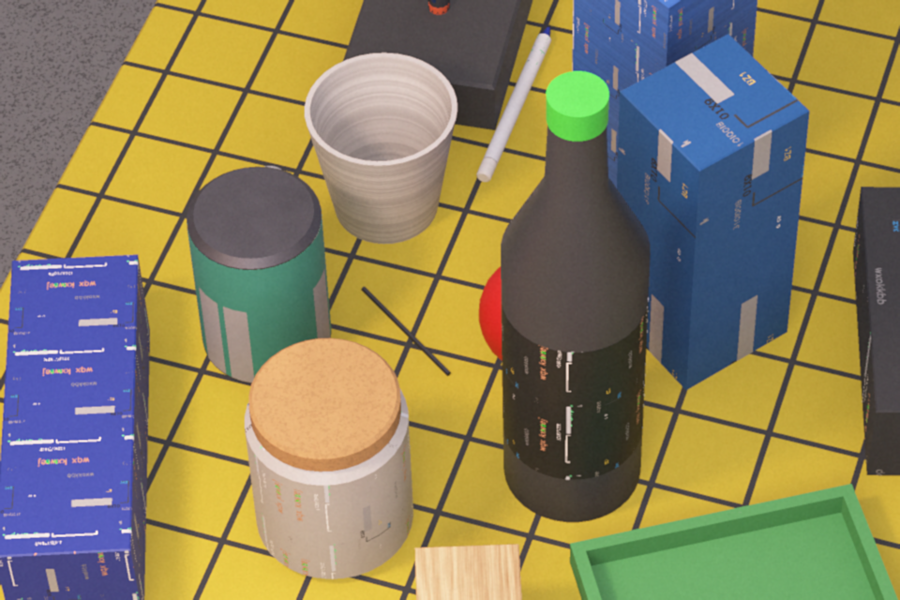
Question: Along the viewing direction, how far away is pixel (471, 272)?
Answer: 1.78 meters

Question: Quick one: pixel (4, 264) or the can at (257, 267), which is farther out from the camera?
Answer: pixel (4, 264)

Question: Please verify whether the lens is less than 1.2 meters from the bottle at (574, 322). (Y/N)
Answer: N

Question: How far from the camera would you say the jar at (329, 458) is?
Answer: 1.56 meters

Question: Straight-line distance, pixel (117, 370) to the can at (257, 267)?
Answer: 0.09 meters

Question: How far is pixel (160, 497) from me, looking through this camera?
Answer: 1.69 meters

